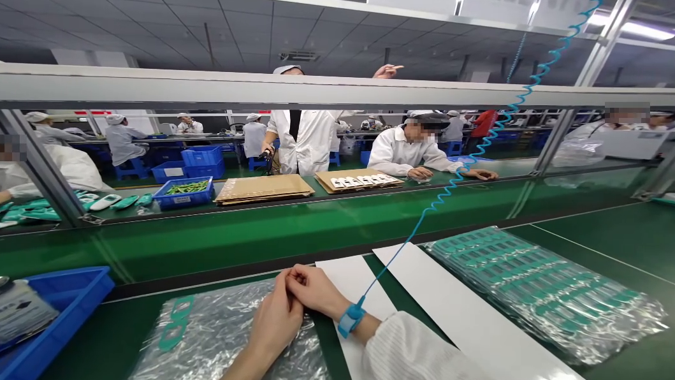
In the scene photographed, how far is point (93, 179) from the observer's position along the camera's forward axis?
89.3 centimetres

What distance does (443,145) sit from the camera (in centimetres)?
492.6

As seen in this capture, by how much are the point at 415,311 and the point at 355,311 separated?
13.6cm

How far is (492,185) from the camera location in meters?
1.22

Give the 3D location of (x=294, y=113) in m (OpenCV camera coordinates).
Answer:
(-0.278, -0.666, 1.215)

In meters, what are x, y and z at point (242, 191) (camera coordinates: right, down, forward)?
(-0.416, 0.009, 0.835)

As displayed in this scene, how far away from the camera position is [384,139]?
1.26 m

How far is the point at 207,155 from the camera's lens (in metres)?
2.92

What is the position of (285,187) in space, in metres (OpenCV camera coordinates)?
(-0.246, -0.017, 0.912)

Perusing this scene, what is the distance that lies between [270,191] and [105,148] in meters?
5.40

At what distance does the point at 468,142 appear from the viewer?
5.82 m

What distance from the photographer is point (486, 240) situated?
0.55m

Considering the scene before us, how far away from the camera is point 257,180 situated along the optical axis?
97.2 centimetres

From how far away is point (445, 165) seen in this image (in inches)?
50.16

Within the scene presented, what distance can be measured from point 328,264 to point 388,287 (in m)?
0.34
